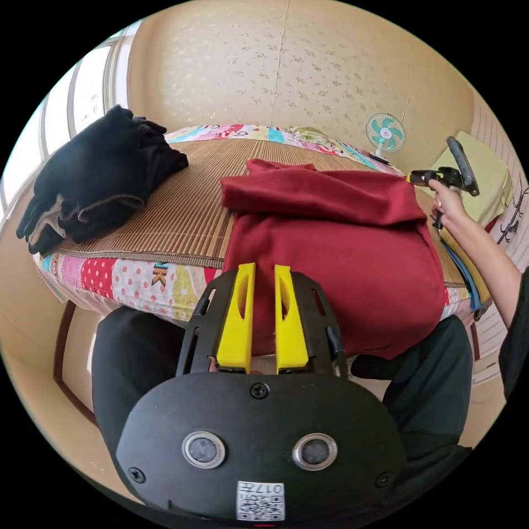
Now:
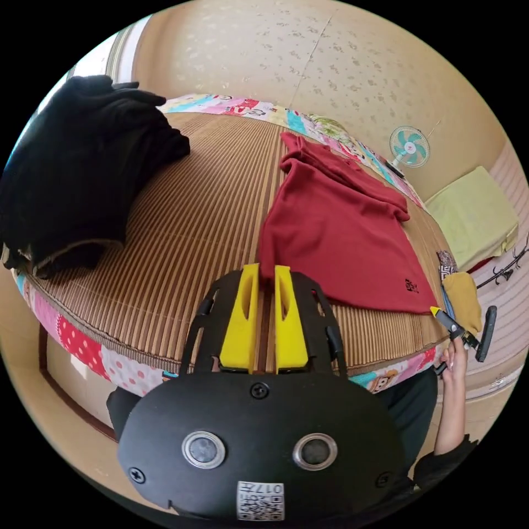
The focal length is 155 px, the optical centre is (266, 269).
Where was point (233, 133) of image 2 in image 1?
[221, 151]
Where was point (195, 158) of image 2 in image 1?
[193, 168]
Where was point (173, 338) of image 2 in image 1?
[167, 244]
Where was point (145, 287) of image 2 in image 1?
[155, 225]
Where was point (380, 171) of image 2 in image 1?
[361, 160]
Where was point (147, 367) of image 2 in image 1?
[144, 265]
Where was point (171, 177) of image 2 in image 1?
[176, 179]
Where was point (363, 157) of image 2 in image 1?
[341, 151]
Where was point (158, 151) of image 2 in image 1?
[165, 164]
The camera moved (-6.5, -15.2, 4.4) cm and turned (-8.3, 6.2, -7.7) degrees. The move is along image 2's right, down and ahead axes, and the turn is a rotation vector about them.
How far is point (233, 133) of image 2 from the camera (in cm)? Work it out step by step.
Same point in image 1: (221, 151)
Lens distortion: too large to triangulate
Depth ~ 38.4 cm
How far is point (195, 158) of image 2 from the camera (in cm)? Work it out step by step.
Same point in image 1: (193, 168)
Lens distortion: too large to triangulate
Depth ~ 27.4 cm
